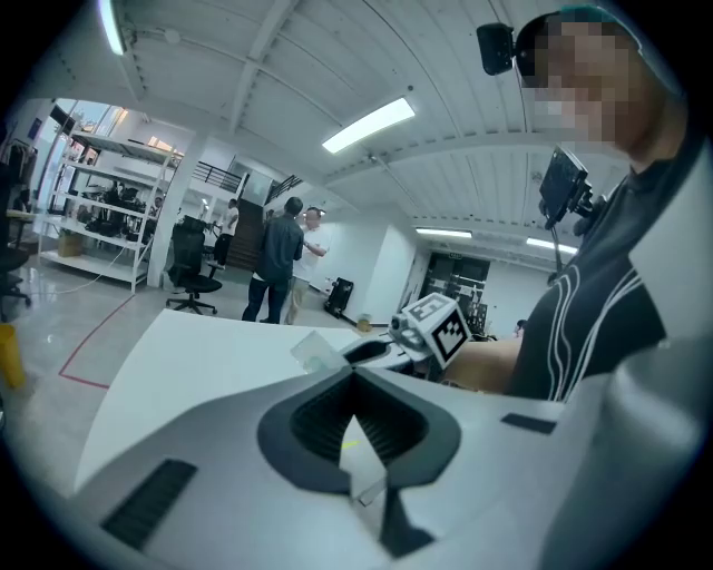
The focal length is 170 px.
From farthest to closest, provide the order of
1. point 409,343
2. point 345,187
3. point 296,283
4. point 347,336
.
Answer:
point 345,187 > point 296,283 > point 347,336 > point 409,343

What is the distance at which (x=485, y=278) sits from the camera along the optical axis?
3.538 m

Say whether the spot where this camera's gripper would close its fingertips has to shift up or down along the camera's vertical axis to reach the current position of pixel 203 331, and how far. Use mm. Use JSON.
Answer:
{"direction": "down", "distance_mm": 73}

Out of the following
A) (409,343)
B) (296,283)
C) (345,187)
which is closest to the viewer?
(409,343)

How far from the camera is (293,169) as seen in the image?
255.8 centimetres

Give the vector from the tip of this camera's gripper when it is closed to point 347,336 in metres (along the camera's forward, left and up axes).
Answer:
(0.610, 0.047, -0.175)

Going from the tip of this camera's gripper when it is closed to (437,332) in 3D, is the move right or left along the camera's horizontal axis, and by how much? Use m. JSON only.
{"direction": "right", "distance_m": 0.082}

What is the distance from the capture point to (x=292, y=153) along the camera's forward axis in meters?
2.328

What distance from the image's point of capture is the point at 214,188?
14.676 ft

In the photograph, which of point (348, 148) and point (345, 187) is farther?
point (345, 187)

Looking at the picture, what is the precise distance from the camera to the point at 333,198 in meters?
3.390

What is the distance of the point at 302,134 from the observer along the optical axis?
1830 mm

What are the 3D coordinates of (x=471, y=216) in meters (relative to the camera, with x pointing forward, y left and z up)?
(2.539, -2.071, 1.228)

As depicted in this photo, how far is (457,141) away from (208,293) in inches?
148.08

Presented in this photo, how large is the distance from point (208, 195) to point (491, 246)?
8.588 m

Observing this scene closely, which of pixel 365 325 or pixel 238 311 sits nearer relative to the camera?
pixel 238 311

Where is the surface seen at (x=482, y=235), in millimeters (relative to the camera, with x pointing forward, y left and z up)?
(2999, -2695, 1055)

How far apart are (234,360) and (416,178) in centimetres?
283.2

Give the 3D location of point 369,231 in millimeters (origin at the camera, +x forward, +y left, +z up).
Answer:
(3481, -286, 1155)

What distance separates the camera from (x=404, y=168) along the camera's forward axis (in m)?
2.050

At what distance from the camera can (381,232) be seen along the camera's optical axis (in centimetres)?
326.4

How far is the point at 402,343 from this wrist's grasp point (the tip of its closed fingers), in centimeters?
10.9

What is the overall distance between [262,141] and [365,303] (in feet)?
11.330

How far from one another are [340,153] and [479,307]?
2.659 metres

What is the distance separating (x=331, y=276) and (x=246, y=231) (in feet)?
11.381

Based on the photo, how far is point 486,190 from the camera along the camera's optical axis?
1775 mm

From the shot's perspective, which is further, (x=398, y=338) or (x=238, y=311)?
(x=238, y=311)
